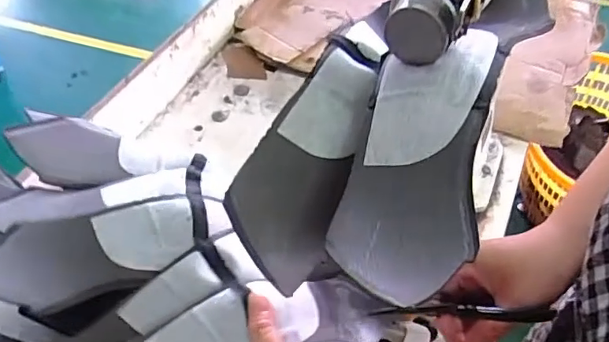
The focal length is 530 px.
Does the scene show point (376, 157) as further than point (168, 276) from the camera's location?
No

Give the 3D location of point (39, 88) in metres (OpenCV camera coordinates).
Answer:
(-0.947, -0.294, 1.968)

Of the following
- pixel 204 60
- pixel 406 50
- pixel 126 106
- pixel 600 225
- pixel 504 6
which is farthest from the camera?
pixel 204 60

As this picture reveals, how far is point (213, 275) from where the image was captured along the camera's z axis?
1.411ft

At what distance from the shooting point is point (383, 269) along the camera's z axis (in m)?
0.27

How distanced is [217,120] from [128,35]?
170.2 centimetres

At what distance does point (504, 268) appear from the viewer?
0.40m

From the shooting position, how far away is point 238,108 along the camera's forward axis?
32.41 inches

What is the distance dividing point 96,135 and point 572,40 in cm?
77.0

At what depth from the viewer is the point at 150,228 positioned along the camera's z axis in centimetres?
44.7

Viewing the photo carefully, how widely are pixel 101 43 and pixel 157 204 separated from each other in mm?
1773

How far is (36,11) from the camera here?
7.089 ft

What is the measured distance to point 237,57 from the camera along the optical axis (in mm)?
900

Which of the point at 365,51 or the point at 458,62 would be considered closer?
the point at 458,62

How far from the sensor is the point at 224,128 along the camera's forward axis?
31.58 inches

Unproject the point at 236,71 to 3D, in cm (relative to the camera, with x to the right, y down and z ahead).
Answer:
(-10.9, -16.1, 87.4)

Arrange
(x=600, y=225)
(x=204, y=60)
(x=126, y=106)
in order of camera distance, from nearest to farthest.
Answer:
(x=600, y=225) → (x=126, y=106) → (x=204, y=60)

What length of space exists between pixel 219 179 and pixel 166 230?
11.89 inches

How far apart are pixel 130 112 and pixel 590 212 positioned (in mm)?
608

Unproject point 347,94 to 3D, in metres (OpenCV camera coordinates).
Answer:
(0.028, -0.051, 0.353)

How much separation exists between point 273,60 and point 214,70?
3.81 inches

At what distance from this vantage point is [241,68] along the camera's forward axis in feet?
2.88

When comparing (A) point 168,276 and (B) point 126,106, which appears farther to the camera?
(B) point 126,106
